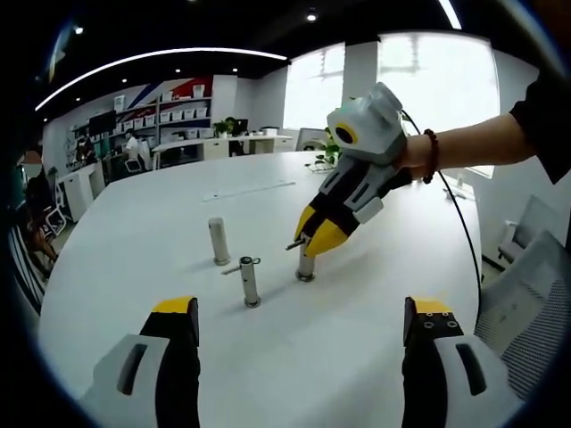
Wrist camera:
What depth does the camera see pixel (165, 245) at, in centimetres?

26.1

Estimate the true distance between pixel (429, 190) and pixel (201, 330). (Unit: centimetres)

97.1

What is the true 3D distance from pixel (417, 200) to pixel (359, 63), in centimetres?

287.6

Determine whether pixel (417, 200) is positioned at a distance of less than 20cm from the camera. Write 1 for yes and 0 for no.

0

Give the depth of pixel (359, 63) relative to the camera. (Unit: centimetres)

212.4

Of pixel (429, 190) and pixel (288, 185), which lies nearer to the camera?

pixel (288, 185)

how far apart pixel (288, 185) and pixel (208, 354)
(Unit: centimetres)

50.1

